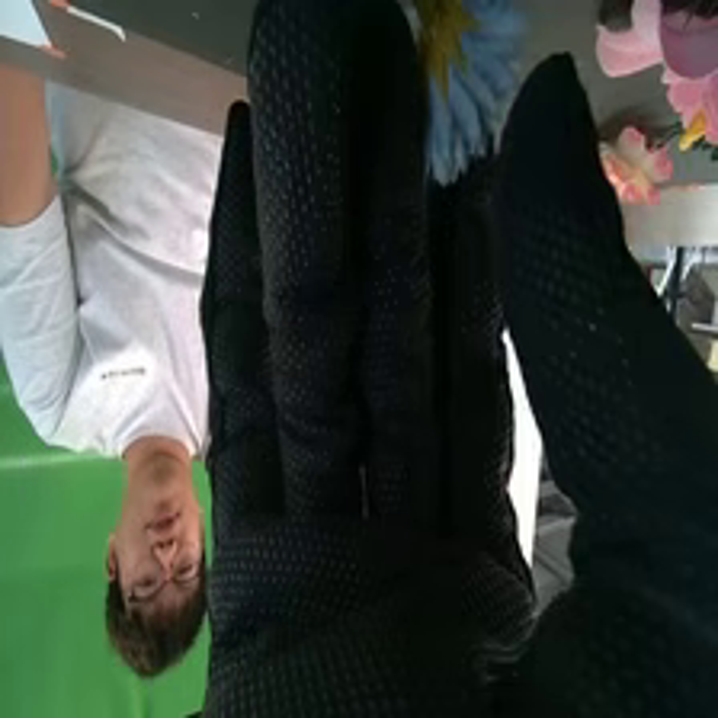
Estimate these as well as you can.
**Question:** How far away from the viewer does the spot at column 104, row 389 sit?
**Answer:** 67.2 cm

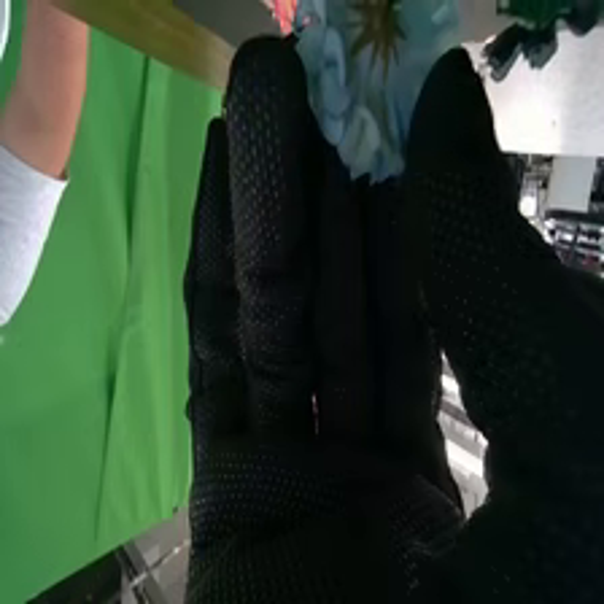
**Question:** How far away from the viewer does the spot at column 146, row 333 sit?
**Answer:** 99.9 cm

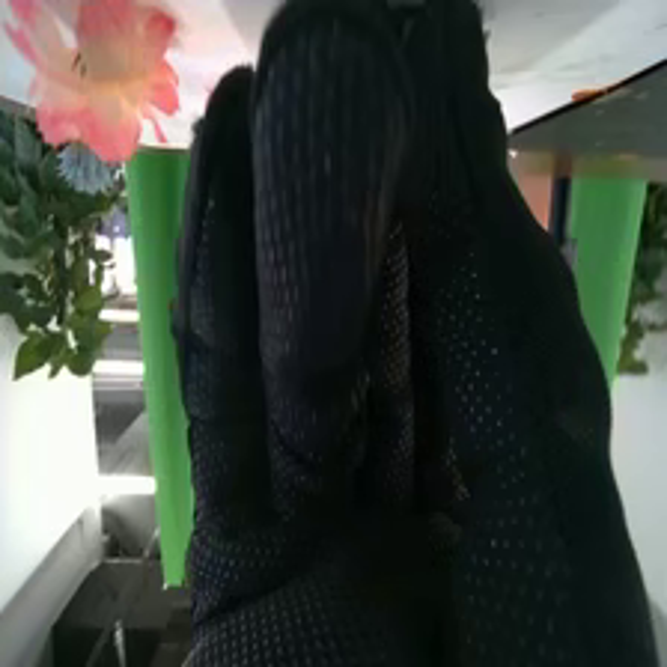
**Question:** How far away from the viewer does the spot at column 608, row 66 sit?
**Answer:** 12.3 cm

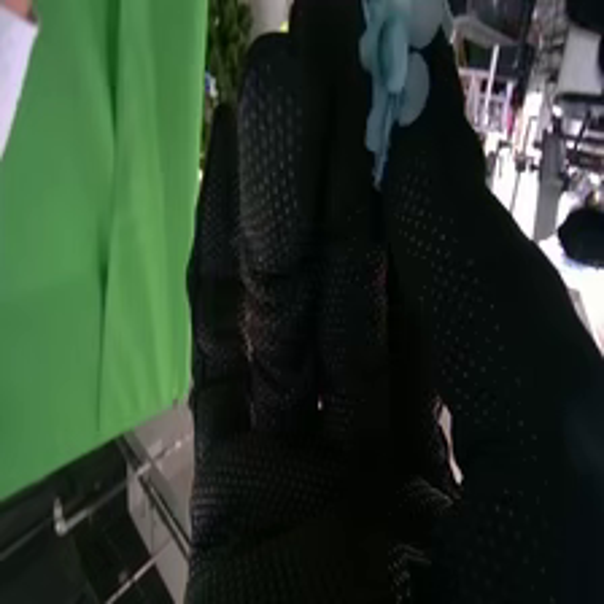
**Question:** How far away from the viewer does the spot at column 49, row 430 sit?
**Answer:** 96.1 cm

